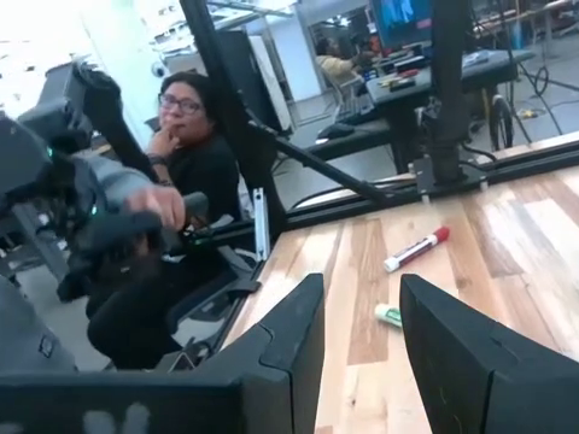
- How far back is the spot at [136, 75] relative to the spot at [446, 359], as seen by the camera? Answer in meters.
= 3.795
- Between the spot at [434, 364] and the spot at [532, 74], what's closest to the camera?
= spot at [434, 364]
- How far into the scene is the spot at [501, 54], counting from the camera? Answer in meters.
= 1.105
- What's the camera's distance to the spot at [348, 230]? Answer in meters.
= 0.737
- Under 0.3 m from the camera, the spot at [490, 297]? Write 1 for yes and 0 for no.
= 0
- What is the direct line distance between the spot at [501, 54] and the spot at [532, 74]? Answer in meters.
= 3.609
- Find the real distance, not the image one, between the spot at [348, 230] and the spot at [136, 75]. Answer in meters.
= 3.758
